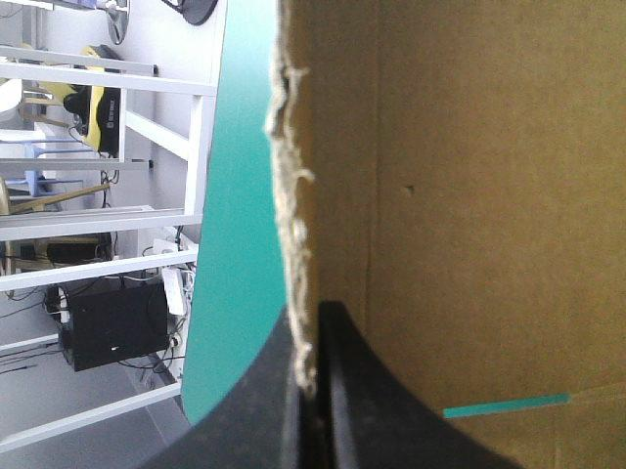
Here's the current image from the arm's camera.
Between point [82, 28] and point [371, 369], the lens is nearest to point [371, 369].
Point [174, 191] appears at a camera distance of 9.6 feet.
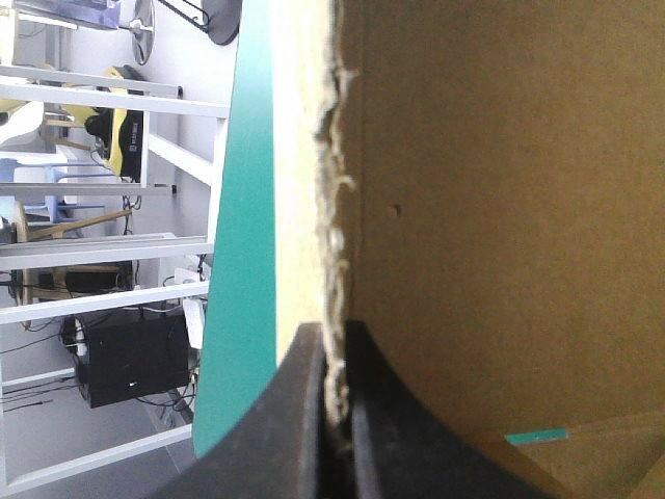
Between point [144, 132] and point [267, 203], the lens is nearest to point [267, 203].
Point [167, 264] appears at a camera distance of 10.0 feet.
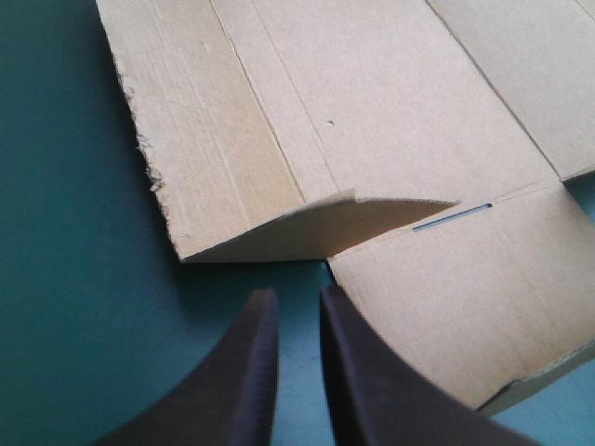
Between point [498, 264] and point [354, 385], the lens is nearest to point [354, 385].
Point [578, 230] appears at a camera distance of 1.0 feet.
